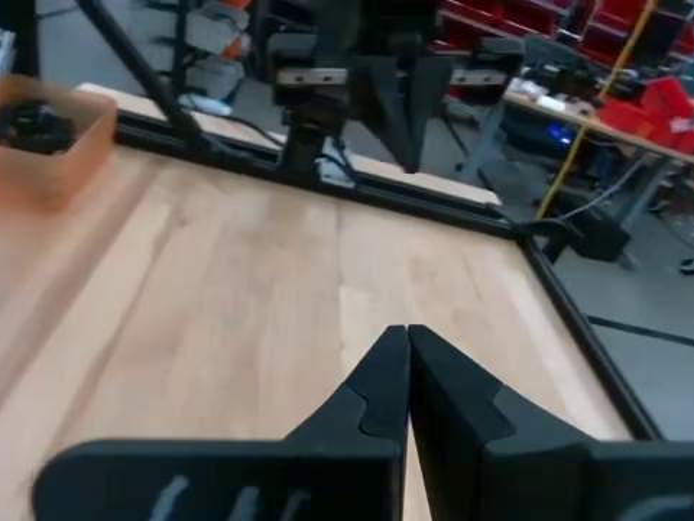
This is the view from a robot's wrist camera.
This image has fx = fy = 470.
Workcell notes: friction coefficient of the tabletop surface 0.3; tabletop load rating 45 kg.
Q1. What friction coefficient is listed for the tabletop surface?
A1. 0.3

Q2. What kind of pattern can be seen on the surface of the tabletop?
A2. Wood grain

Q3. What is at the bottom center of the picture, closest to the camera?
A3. Black gripper fingers

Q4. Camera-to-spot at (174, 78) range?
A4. approx. 242.5 cm

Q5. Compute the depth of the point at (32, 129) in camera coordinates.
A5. approx. 49.5 cm

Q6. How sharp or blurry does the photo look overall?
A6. The photo is somewhat blurry, with soft detail throughout.

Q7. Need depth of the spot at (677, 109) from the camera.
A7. approx. 237.8 cm

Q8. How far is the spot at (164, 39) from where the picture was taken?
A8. approx. 234.9 cm

